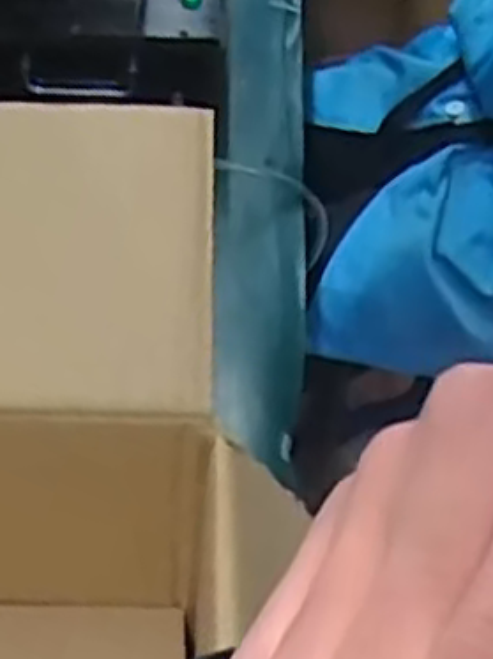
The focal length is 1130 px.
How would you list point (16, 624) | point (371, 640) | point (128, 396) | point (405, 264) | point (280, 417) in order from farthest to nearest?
point (405, 264)
point (280, 417)
point (16, 624)
point (128, 396)
point (371, 640)

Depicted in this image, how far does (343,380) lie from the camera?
157.8 centimetres

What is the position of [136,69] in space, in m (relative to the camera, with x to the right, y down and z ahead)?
(-0.094, -0.223, 0.960)

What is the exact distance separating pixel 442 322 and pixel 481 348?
0.172ft

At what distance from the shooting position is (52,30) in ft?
3.082

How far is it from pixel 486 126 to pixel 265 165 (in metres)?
0.299

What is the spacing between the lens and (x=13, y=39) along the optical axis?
3.066 feet

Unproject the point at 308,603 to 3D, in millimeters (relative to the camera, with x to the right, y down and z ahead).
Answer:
(10, 47, 198)

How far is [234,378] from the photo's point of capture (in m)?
0.847

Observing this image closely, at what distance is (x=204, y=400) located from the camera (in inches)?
20.00

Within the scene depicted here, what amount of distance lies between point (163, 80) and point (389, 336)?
420 millimetres

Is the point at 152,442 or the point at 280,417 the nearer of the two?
the point at 152,442

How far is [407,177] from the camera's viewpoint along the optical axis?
1211 mm

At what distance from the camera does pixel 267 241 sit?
3.098 feet

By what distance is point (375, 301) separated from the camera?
3.969 feet

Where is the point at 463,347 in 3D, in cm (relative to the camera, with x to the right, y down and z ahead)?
(23.3, 1.8, 125.1)

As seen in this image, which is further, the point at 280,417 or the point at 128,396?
the point at 280,417

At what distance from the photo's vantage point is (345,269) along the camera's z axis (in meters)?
1.188

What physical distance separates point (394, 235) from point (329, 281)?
3.25 inches

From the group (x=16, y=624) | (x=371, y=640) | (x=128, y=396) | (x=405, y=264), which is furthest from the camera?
(x=405, y=264)

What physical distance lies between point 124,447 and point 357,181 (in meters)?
0.827
